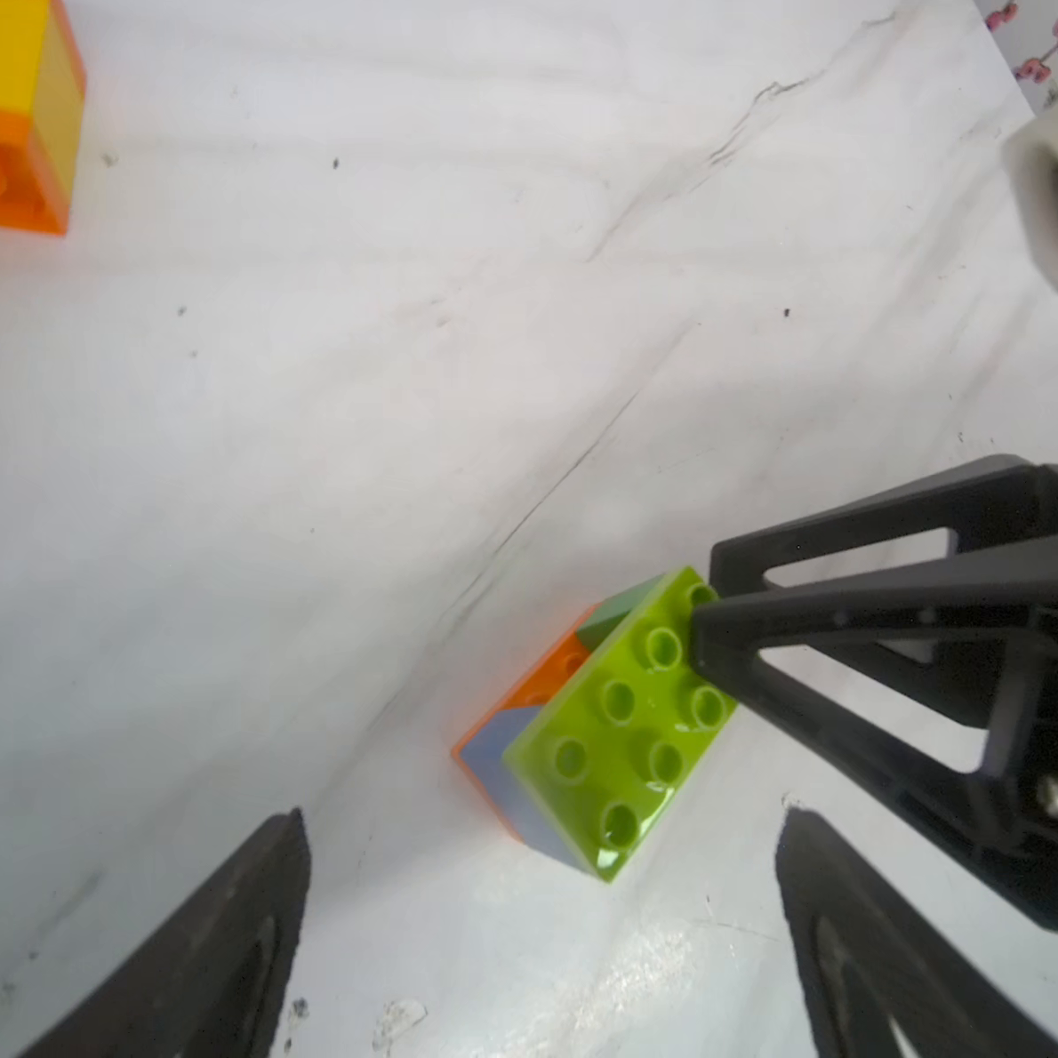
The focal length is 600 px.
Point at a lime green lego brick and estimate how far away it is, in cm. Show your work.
Position in the image: (610, 749)
Opposite edges: (582, 667), (693, 766)
Size in pixels = √((693 - 582)² + (766 - 667)²) = 149 px
Physical size ≈ 3.1 cm
Distance from the camera = focal length × physical size / size in pixels = 600 × 3.1 / 149 = 12.5 cm
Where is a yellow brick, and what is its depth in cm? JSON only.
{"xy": [5, 29], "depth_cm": 15.4}
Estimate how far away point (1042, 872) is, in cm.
10.1
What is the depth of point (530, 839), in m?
0.15
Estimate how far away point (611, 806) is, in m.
0.12
